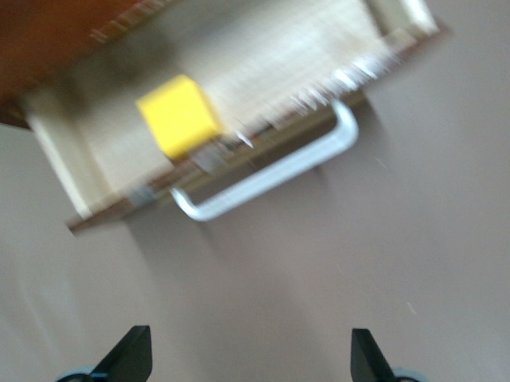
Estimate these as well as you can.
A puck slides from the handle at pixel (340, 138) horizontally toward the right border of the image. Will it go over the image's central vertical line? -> No.
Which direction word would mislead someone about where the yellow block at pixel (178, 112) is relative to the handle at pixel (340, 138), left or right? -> Right.
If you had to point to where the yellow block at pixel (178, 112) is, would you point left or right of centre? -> Left.
